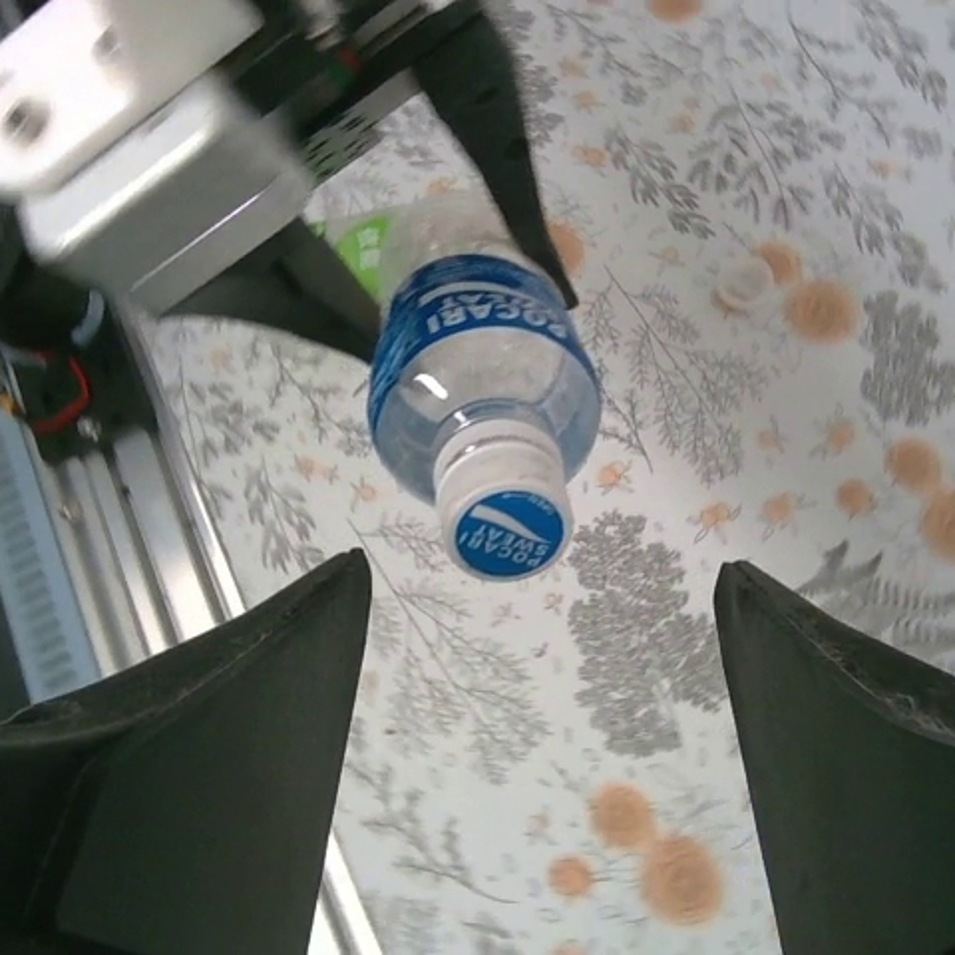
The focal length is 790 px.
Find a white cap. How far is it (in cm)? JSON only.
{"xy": [504, 512], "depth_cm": 16.9}
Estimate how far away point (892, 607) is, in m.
0.416
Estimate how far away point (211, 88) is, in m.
0.117
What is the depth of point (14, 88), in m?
0.124
